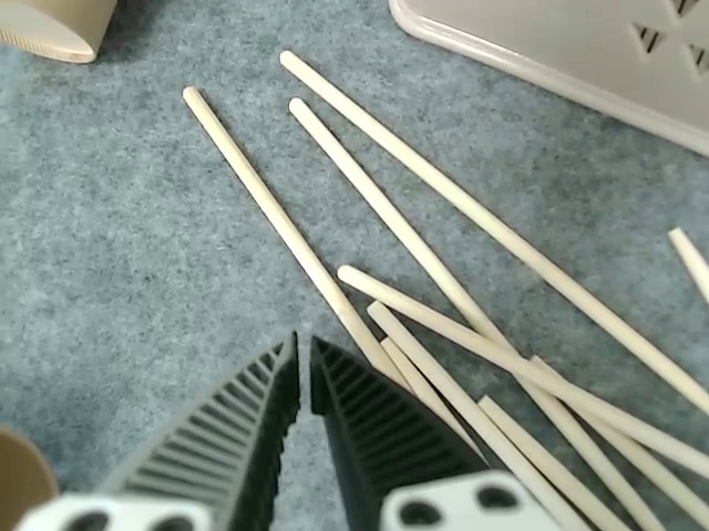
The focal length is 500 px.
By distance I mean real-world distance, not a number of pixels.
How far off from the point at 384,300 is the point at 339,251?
0.023 m

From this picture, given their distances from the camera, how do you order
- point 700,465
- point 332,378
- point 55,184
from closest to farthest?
point 332,378 < point 700,465 < point 55,184

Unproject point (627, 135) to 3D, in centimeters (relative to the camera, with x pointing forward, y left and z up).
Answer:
(16.8, -9.2, 4.4)

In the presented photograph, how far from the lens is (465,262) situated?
0.539 ft

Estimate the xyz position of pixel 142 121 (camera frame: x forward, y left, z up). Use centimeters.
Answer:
(17.8, 7.5, 5.2)

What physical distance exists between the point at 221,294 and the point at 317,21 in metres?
0.104

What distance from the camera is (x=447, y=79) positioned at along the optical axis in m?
0.175

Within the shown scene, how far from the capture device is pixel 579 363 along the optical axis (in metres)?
0.157

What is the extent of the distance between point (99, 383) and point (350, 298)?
8.7cm

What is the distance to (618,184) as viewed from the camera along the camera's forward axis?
166 mm

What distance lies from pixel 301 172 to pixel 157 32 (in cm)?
7.6

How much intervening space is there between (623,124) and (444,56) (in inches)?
2.54

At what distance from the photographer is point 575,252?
0.534ft

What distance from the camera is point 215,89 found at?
17.9cm

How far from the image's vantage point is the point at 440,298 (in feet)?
0.534

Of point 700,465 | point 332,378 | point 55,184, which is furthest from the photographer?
point 55,184

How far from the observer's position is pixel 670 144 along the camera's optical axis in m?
0.167

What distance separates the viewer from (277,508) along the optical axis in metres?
0.153

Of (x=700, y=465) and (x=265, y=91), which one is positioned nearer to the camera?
(x=700, y=465)

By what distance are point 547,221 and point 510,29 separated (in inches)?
2.62

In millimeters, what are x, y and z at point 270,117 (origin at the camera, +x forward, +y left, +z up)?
(176, 29, 53)

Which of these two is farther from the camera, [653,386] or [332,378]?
[653,386]

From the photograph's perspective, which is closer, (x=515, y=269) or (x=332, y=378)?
(x=332, y=378)
